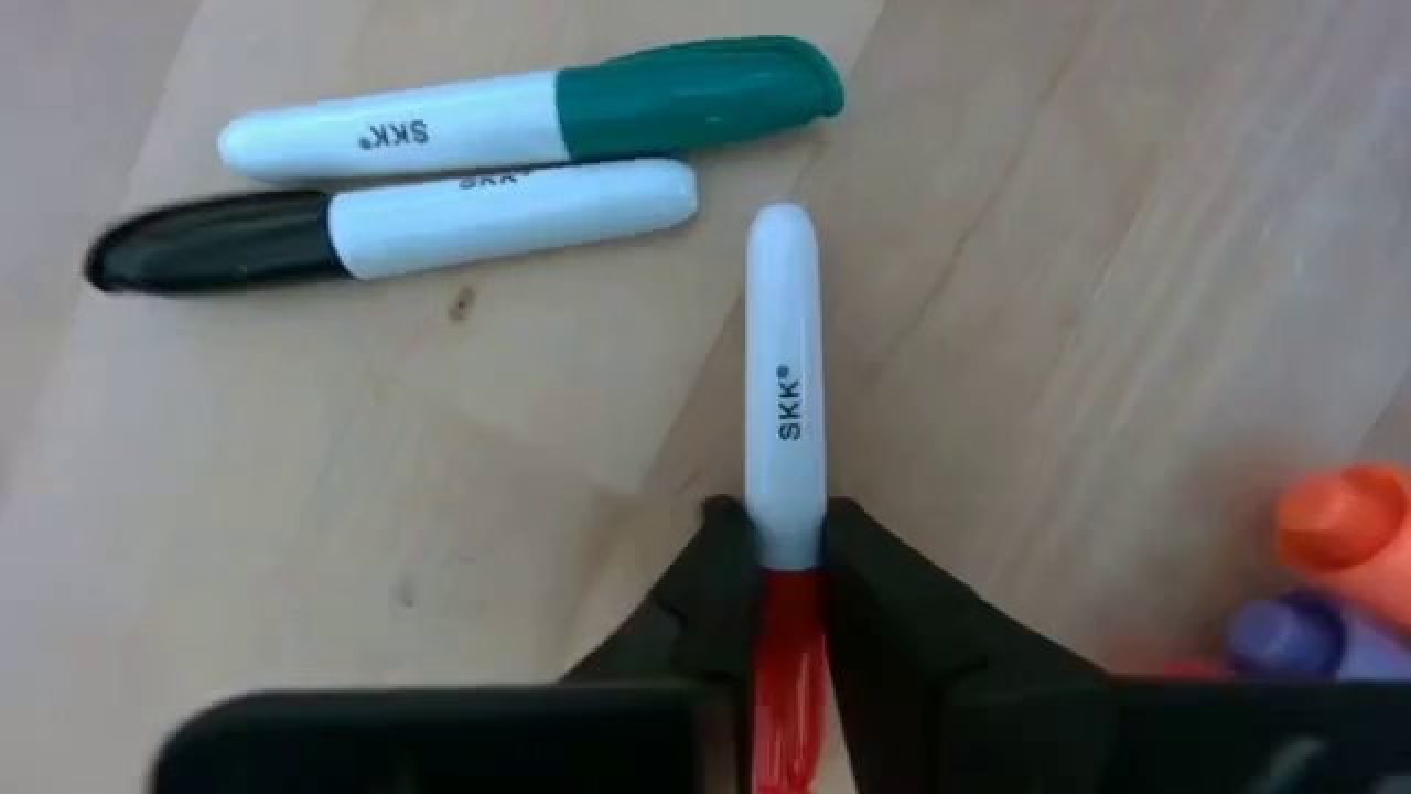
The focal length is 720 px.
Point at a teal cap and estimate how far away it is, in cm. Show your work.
Position in the image: (688, 95)
Endpoints: (558, 116), (835, 72)
Size in pixels = sqrt((835 - 558)^2 + (116 - 72)^2) = 280 px
Actual size: about 3.5 cm
Depth = focal length * actual size / size in pixels = 720 * 3.5 / 280 = 9.0 cm
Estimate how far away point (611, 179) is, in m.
0.092
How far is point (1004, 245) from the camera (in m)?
0.095
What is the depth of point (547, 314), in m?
0.101
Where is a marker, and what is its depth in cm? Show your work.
Position in the image: (287, 234)
Endpoints: (89, 255), (695, 203)
Size in pixels = sqrt((695 - 89)^2 + (255 - 203)^2) = 608 px
Actual size: about 8.2 cm
Depth = focal length * actual size / size in pixels = 720 * 8.2 / 608 = 9.7 cm
